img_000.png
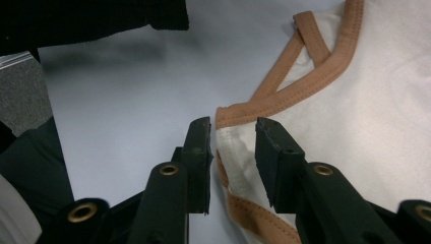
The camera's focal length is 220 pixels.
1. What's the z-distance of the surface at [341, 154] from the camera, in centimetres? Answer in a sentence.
The depth at the surface at [341, 154] is 11.8cm.
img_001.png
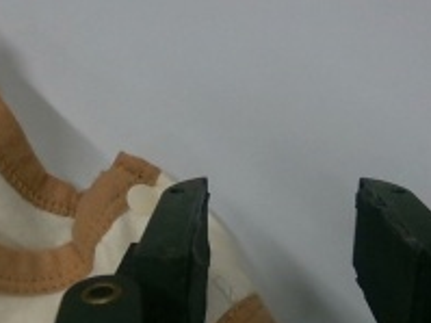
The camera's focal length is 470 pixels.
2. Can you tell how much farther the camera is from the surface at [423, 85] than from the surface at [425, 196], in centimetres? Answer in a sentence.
Behind the surface at [425, 196], at a greater camera distance, sits the surface at [423, 85], by 2.2cm.
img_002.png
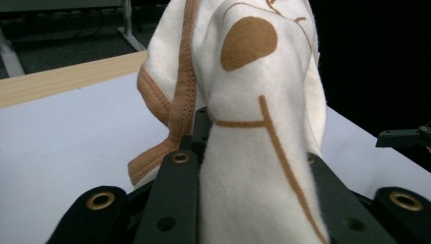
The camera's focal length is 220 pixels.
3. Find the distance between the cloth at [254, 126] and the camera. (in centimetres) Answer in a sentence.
The cloth at [254, 126] is at a depth of 6.5cm.
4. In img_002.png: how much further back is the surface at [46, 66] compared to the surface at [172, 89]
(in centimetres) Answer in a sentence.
Depth-wise, the surface at [46, 66] exceeds the surface at [172, 89] by 116.9cm.
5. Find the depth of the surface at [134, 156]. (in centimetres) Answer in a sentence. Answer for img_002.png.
The surface at [134, 156] has a depth from the camera of 29.6cm.
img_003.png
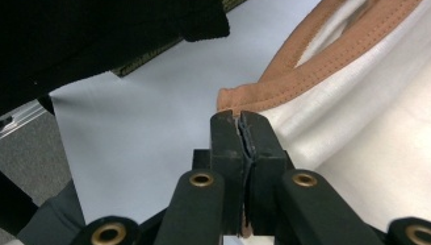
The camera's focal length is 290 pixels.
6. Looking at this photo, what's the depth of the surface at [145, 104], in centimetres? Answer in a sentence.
Measured from the camera, the surface at [145, 104] is 22.0cm away.
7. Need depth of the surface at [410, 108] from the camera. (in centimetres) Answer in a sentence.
The z-distance from the camera to the surface at [410, 108] is 16.8cm.
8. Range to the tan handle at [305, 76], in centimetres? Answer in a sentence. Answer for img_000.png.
The depth at the tan handle at [305, 76] is 13.9cm.
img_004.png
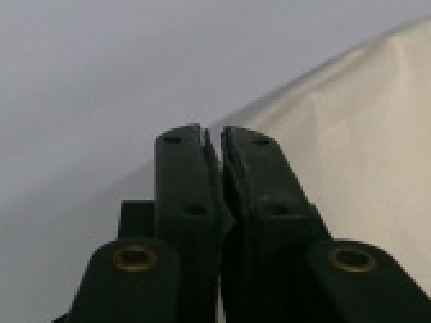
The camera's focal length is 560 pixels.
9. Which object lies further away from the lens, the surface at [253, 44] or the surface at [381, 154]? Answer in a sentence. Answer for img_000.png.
Checking the surface at [253, 44] against the surface at [381, 154], the farther from the camera turns out to be the surface at [253, 44].
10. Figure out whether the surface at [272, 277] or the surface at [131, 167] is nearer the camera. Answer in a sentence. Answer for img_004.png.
Comparing how far the surface at [131, 167] and the surface at [272, 277] are from the camera, the nearer is the surface at [272, 277].
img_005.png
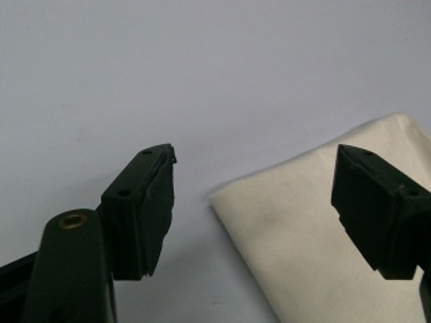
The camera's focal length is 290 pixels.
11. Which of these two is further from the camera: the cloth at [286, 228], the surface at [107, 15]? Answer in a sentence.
Between the cloth at [286, 228] and the surface at [107, 15], the object deeper in the scene is the surface at [107, 15].
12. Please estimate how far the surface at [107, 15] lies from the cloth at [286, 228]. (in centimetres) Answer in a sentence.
The 3D distance between the surface at [107, 15] and the cloth at [286, 228] comes to 17.0cm.
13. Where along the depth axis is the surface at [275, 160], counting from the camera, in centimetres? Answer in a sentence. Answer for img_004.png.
The surface at [275, 160] is at a depth of 10.3cm.
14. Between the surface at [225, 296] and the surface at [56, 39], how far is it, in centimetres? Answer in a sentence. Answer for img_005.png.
In the real scene, the surface at [56, 39] and the surface at [225, 296] are separated by 16.5cm, point to point.
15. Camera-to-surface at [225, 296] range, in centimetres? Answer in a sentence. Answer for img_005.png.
Judging by eye, the surface at [225, 296] is 12.0cm from the camera.
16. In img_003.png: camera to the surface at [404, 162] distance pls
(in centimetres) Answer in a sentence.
The camera sees the surface at [404, 162] at a depth of 15.1cm.
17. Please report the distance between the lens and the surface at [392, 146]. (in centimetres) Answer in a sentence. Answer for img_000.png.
In camera coordinates, the surface at [392, 146] has a depth of 11.8cm.
